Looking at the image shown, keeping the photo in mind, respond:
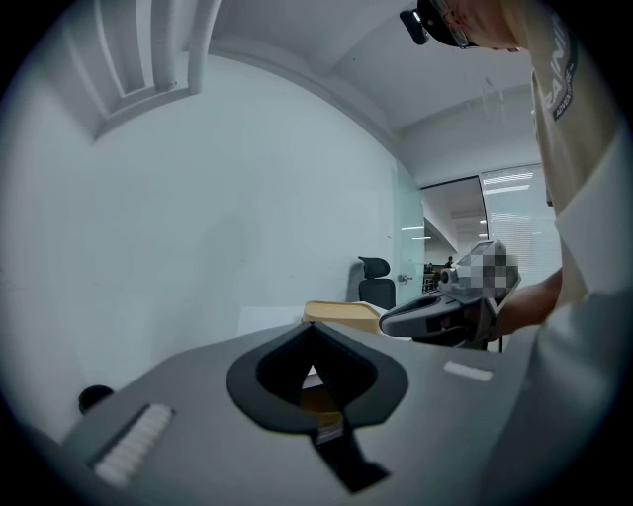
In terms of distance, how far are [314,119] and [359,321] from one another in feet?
4.43

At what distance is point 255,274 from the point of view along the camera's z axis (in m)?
0.74

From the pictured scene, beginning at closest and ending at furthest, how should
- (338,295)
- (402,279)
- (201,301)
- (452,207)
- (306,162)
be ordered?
1. (201,301)
2. (306,162)
3. (338,295)
4. (402,279)
5. (452,207)

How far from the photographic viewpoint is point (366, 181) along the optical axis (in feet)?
4.10

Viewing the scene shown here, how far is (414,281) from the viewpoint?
169.4 cm

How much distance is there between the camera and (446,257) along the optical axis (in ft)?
13.42

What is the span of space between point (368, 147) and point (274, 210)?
1.24 metres

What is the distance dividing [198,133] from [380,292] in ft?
4.97

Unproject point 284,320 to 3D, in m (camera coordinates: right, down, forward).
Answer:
(-0.074, 0.159, 0.323)

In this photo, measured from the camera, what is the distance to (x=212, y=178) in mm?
599

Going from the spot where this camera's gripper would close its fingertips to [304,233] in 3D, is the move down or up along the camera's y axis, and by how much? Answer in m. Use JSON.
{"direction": "up", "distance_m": 0.165}

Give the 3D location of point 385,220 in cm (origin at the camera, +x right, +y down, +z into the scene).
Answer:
(69.1, -31.4, 140.7)

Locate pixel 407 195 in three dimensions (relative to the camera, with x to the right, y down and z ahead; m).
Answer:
(1.179, -0.734, 1.682)

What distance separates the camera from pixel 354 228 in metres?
1.15

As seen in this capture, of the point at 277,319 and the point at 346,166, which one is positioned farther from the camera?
the point at 346,166

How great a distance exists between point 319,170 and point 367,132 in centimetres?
95.6

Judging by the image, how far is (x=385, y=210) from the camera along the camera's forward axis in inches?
55.63

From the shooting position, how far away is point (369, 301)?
933mm

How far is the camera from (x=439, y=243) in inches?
171.38

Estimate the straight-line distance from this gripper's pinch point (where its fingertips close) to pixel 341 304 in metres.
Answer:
0.25

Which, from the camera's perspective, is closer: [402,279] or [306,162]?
[306,162]

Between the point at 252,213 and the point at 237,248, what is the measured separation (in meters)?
0.20

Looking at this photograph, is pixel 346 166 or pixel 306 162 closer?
pixel 306 162

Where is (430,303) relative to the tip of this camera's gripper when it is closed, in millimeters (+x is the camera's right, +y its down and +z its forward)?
(163, 25, 75)

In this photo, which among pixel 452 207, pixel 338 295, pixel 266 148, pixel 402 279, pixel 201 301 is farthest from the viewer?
pixel 452 207

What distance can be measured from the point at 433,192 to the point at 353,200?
2.96 metres

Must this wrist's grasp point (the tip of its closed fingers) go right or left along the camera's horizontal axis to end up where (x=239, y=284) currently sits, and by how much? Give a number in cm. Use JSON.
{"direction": "left", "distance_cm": 39.5}
